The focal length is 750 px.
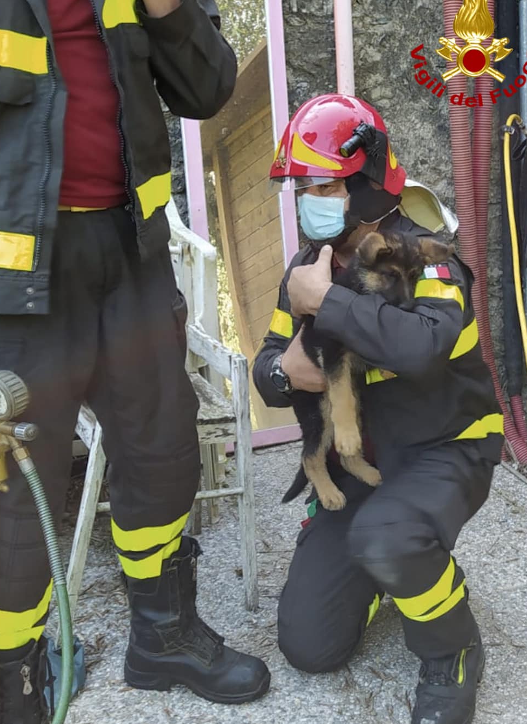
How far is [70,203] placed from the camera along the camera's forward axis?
5.55 feet

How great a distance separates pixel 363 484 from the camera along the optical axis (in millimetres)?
2539

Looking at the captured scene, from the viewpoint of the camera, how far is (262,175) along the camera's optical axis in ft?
13.0

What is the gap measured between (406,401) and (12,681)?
4.17 ft

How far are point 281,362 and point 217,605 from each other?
3.40ft

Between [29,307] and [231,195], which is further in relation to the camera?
[231,195]

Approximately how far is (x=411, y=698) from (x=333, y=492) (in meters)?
0.66

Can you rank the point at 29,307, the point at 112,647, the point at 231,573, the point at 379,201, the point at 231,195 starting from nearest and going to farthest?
the point at 29,307 → the point at 379,201 → the point at 112,647 → the point at 231,573 → the point at 231,195

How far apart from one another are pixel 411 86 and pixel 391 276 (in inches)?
101

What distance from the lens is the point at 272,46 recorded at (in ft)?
12.9

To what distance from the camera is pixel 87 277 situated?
174cm

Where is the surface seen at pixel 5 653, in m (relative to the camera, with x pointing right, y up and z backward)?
(-0.59, -0.66, -1.70)

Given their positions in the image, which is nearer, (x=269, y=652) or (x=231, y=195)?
(x=269, y=652)

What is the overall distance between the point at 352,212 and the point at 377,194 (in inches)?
3.5

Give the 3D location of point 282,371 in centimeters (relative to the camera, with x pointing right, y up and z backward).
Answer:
(6, -3, -237)

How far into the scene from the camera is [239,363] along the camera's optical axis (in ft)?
8.55

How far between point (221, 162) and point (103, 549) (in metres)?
2.03

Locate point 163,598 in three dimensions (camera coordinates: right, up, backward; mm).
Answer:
(-290, -689, -2182)

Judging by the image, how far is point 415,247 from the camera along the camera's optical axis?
211 centimetres

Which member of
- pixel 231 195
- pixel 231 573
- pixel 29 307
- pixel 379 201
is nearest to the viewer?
pixel 29 307

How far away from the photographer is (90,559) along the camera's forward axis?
10.4ft

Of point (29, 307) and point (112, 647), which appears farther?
point (112, 647)

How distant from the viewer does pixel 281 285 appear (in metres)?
2.51
